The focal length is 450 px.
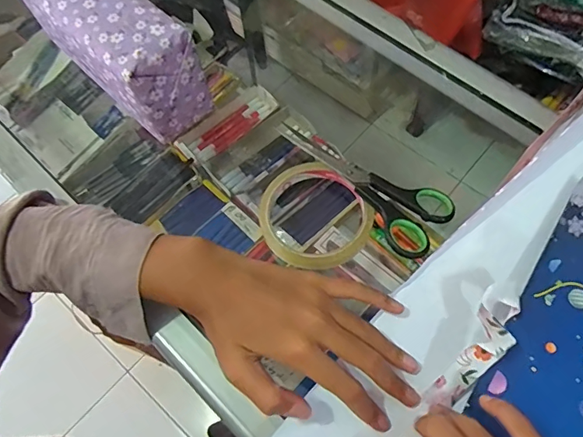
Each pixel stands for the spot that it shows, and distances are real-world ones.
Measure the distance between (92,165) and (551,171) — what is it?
0.554 m

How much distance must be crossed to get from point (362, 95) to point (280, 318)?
137.9cm

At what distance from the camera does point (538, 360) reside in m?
0.288

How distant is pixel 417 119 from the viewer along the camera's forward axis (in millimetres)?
1564

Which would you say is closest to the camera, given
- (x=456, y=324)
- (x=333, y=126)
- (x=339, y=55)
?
(x=456, y=324)

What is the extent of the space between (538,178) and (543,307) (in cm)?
10.6

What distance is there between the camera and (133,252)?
11.99 inches

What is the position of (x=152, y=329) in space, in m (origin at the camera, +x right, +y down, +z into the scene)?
(-0.099, 0.080, 0.328)

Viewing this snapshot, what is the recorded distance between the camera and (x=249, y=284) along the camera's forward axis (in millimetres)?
294

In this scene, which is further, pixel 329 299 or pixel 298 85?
pixel 298 85

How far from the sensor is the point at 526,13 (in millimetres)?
1009

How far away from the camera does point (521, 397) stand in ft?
0.919

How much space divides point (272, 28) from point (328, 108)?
0.346 metres

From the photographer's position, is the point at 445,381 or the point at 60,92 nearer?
the point at 445,381

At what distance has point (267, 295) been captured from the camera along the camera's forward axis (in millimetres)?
287

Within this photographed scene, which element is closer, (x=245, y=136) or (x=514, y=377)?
(x=514, y=377)

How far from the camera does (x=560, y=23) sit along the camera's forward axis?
3.176ft

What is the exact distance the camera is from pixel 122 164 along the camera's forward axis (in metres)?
0.638

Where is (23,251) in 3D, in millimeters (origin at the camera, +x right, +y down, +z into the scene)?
(-183, 23, 318)

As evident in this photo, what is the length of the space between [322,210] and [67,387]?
0.703 meters

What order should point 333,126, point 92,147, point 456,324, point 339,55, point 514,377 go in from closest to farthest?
point 514,377 → point 456,324 → point 92,147 → point 339,55 → point 333,126

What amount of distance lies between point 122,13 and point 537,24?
99.4 cm

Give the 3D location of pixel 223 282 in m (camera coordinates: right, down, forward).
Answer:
(-0.044, 0.042, 0.296)
